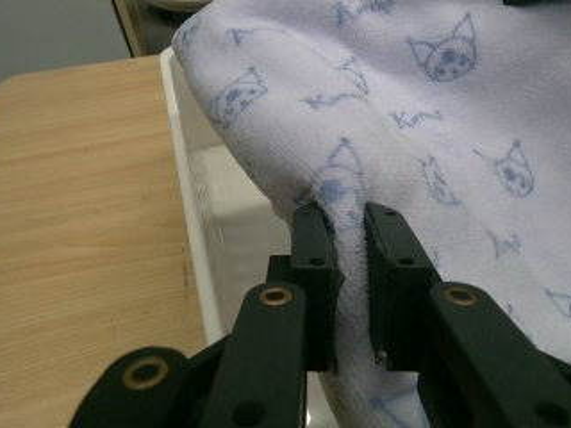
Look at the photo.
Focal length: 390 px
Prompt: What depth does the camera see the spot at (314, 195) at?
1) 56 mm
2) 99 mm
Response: 2) 99 mm

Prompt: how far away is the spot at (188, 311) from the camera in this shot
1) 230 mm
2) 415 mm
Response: 1) 230 mm

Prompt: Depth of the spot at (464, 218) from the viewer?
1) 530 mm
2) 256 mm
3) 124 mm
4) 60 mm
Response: 3) 124 mm

